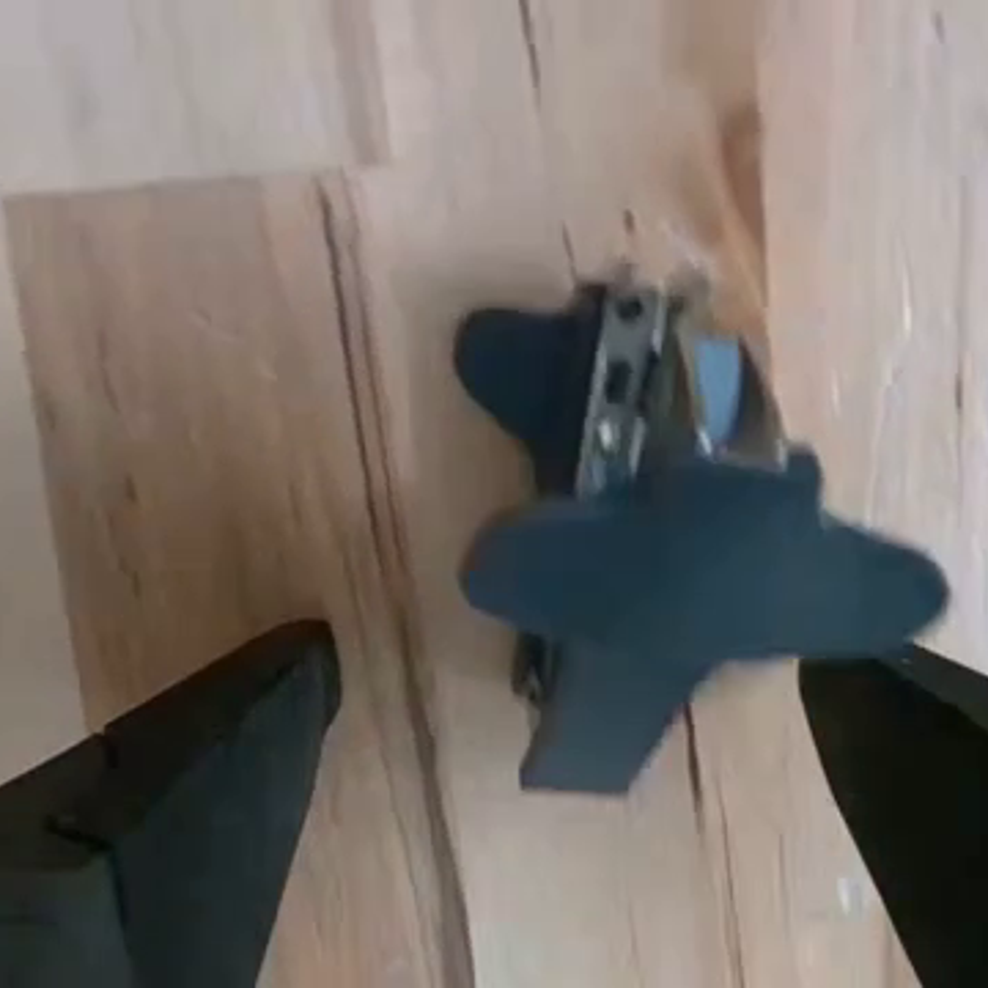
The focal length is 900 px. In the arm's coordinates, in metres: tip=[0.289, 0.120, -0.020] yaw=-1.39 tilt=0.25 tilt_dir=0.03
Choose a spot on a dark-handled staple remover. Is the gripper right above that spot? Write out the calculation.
Dark-handled staple remover: at (684, 550)
Where the gripper would land: (581, 642)
Error right in the image ≈ 0.001 m
Error up in the image ≈ 0.019 m
Image right, in the arm's axes = (cos(yaw), sin(yaw)) = (cos(-1.39), sin(-1.39)) = (0.180, -0.984)
Image up, in the arm's axes = (-sin(yaw), cos(yaw)) = (0.984, 0.180)
Move = error right × image right + error up × image up = 0.001 × (0.180, -0.984) + 0.019 × (0.984, 0.180) = (0.019, 0.002) m
New position = tip + move = (0.289, 0.120) + (0.019, 0.002) = (0.308, 0.122) m
Length of the move = √(0.019² + 0.002²) = 0.019 m
Lined up (within 0.02 m)? 0.019 < 0.02, so yes
